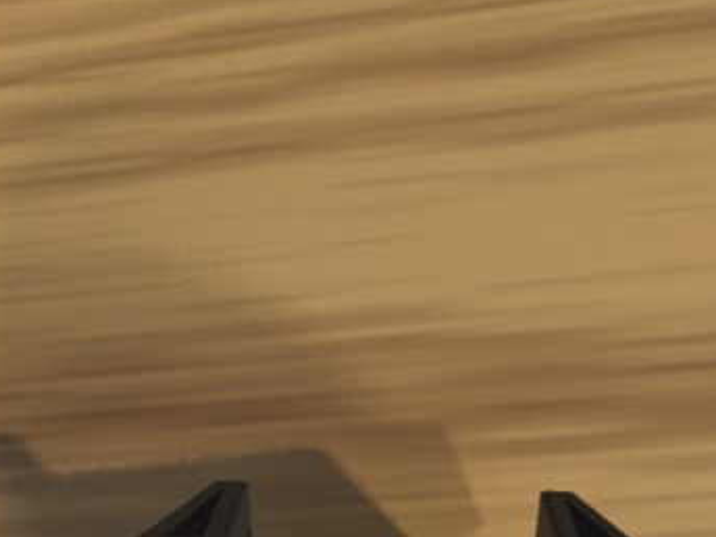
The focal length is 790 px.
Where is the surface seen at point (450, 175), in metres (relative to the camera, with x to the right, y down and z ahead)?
(0.014, -0.014, 0.120)

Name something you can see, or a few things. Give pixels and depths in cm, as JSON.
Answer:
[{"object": "tray", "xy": [377, 298], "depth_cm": 11.6}]

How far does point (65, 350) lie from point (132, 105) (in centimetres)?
4.0

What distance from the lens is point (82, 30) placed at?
13.5 centimetres

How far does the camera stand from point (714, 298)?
0.360 feet

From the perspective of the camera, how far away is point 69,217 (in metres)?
0.126

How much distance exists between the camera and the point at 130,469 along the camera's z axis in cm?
11.4

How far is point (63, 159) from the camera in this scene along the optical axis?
12.9 centimetres

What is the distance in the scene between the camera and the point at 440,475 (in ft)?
0.355

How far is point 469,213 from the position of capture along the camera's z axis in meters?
0.118

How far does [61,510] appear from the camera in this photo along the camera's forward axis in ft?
0.374

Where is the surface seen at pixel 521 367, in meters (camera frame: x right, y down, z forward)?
(0.023, 0.014, 0.111)
